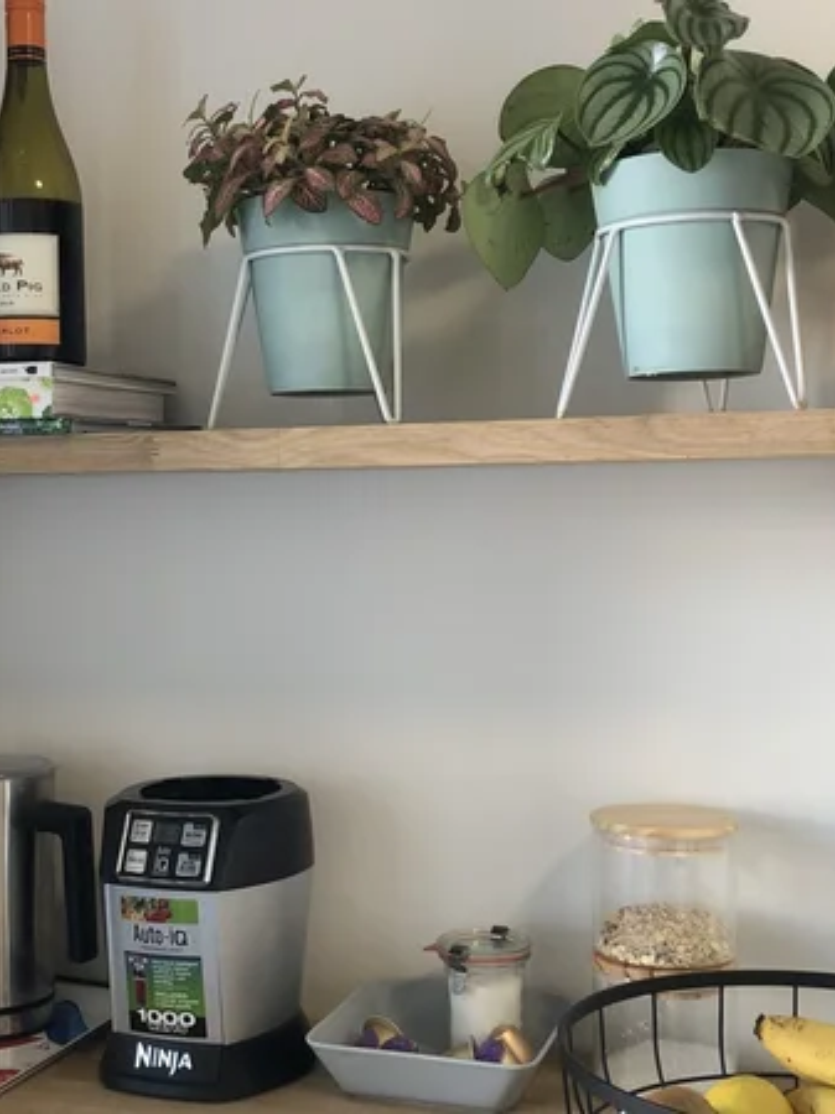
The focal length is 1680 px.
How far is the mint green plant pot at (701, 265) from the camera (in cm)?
118.1
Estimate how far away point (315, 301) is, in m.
1.311
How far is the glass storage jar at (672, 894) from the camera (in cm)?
131.5
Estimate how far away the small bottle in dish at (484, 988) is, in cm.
132.6
